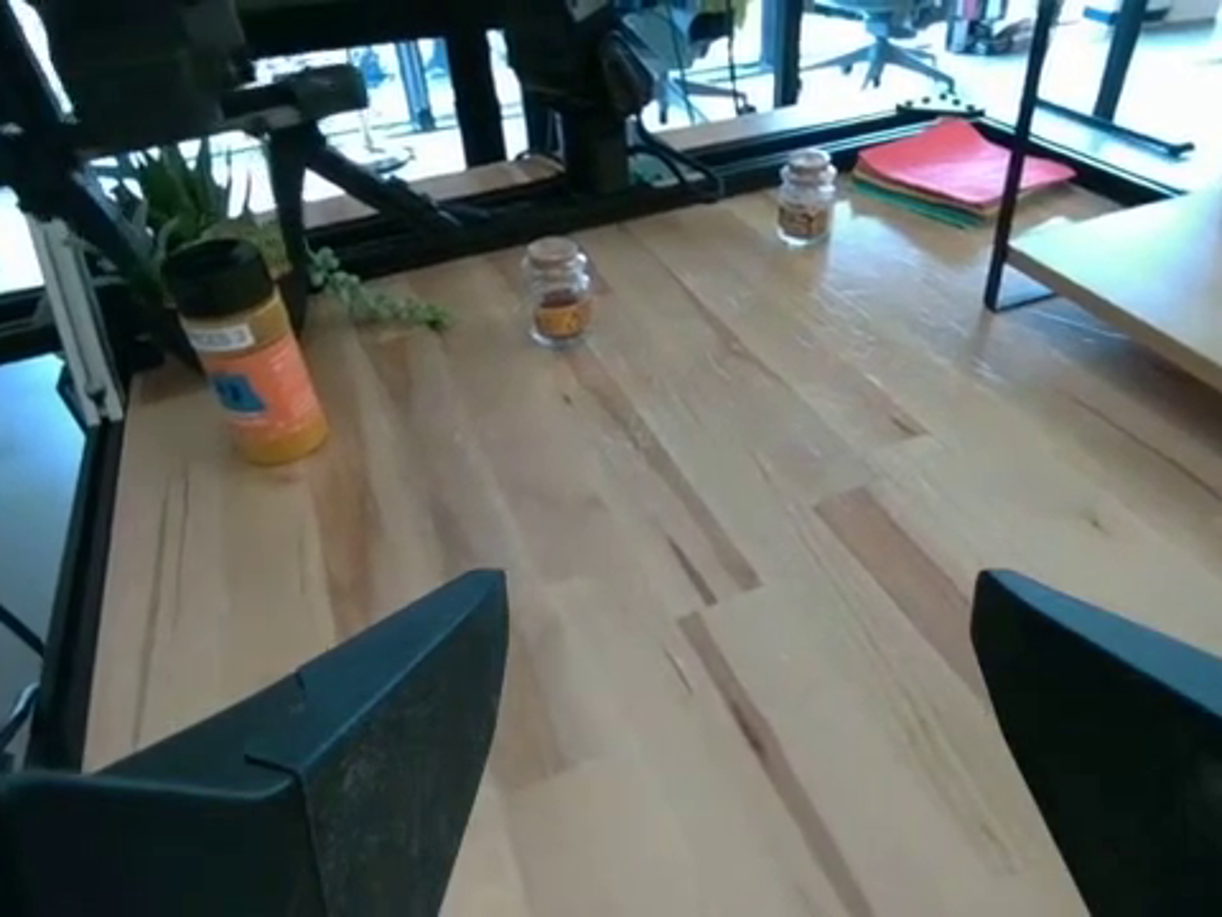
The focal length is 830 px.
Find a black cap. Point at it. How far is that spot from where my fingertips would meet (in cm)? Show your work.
Where the fingertips would meet: at (747, 604), depth ≈ 10.9 cm
Black cap: at (220, 281), depth ≈ 38.5 cm
Forward = object depth - fingertip depth = 38.5 - 10.9 = 27.6 cm
Right of the fingertips ≈ -22.0 cm
Down from the fingertips ≈ -10.4 cm
Distance = sqrt(forward^2 + right^2 + down^2) = sqrt(27.6^2 + (-22.0)^2 + (-10.4)^2) = 36.8 cm
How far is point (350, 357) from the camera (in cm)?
52.8
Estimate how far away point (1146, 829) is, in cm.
7.4
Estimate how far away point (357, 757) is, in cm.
6.7
